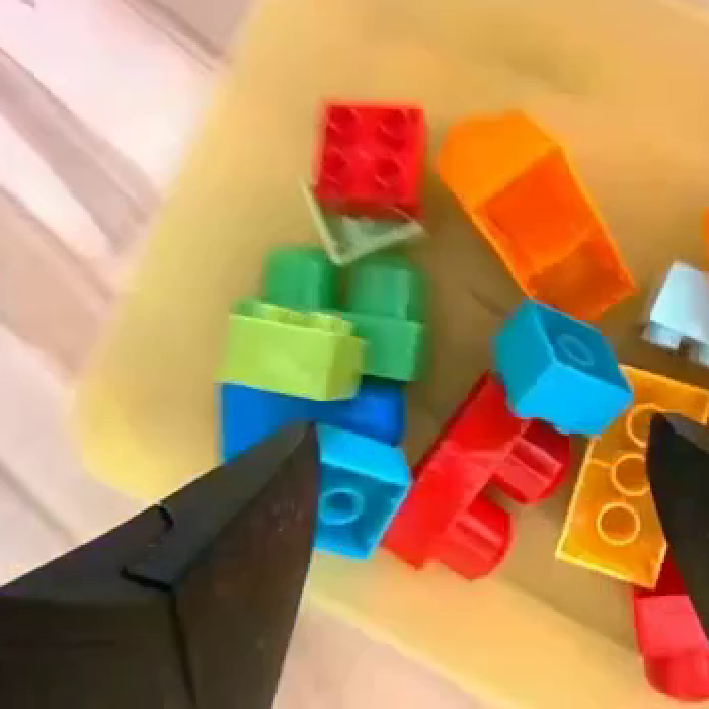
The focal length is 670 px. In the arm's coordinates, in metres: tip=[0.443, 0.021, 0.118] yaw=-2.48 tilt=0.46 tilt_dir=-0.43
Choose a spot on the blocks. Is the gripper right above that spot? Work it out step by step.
Blocks: at (572, 375)
Going straight down, the gripper lands at: (539, 419)
Offset right in the picture ≈ 0.010 m
Offset up in the picture ≈ 0.013 m
Picture right, in the arm's axes = (cos(yaw), sin(yaw)) = (cos(-2.48), sin(-2.48)) = (-0.789, -0.614)
Picture up, in the arm's axes = (-sin(yaw), cos(yaw)) = (0.614, -0.789)
Move = offset right * picture right + offset up * picture up = 0.010 * (-0.789, -0.614) + 0.013 * (0.614, -0.789) = (0.000, -0.016) m
Target = tip + move = (0.443, 0.021) + (0.000, -0.016) = (0.443, 0.005) m
Distance to move = sqrt(0.000^2 + (-0.016)^2) = 0.016 m
Lined up (within 0.02 m)? 0.016 < 0.02, so yes
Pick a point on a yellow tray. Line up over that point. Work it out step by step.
Yellow tray: at (154, 355)
Going straight down, the gripper lands at: (539, 419)
Offset right in the picture ≈ -0.151 m
Offset up in the picture ≈ 0.019 m
Picture right, in the arm's axes = (cos(yaw), sin(yaw)) = (cos(-2.48), sin(-2.48)) = (-0.789, -0.614)
Picture up, in the arm's axes = (-sin(yaw), cos(yaw)) = (0.614, -0.789)
Move = offset right * picture right + offset up * picture up = -0.151 * (-0.789, -0.614) + 0.019 * (0.614, -0.789) = (0.131, 0.078) m
Target = tip + move = (0.443, 0.021) + (0.131, 0.078) = (0.574, 0.099) m
Distance to move = sqrt(0.131^2 + 0.078^2) = 0.152 m
Lined up already (within 0.02 m)? 0.152 >= 0.02, so no
